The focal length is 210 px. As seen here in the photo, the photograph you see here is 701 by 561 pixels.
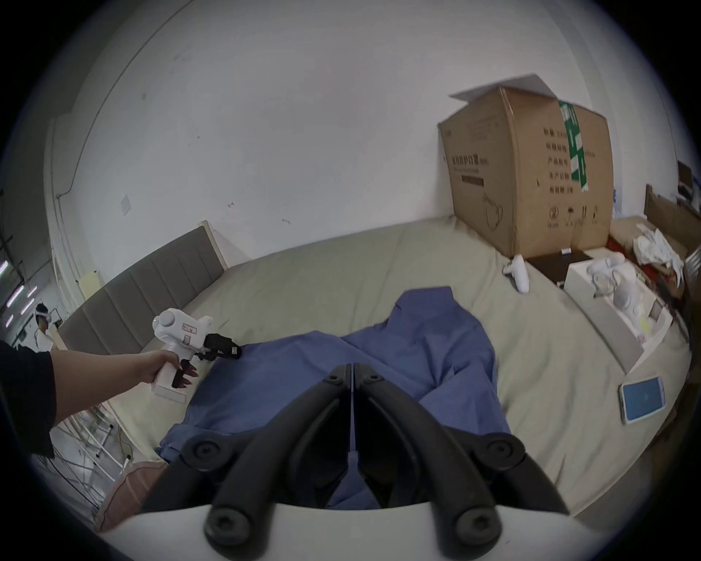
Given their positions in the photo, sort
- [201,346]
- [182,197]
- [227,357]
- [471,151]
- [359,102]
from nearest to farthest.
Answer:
[201,346]
[227,357]
[471,151]
[359,102]
[182,197]

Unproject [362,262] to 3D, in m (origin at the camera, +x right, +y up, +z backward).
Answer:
(0.041, 0.064, -0.728)

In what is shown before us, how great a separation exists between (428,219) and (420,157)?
33.0 centimetres

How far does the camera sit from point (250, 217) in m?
1.149

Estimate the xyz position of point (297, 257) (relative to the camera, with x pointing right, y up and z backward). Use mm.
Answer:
(-264, 117, -1003)

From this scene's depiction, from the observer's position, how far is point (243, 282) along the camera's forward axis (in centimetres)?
91.1

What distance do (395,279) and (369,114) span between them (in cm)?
85.7

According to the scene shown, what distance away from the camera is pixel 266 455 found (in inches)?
1.65

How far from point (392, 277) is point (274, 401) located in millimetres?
432

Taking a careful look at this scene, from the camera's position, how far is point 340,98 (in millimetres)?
778

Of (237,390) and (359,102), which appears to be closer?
(237,390)

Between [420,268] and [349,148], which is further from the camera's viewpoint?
[349,148]

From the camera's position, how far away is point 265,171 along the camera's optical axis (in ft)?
3.292

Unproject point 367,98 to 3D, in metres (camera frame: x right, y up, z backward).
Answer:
(0.083, 0.904, -0.768)

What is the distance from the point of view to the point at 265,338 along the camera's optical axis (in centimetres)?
48.4

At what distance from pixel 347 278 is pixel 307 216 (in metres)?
0.631

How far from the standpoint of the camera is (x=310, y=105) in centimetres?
80.4

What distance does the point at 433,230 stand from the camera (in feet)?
2.774

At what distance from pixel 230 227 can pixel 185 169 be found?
58.5 centimetres

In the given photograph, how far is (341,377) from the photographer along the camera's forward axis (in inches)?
3.68

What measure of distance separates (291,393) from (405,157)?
1.075 meters

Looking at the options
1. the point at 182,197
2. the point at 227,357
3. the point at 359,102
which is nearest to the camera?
the point at 227,357

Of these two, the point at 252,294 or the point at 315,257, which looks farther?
the point at 315,257
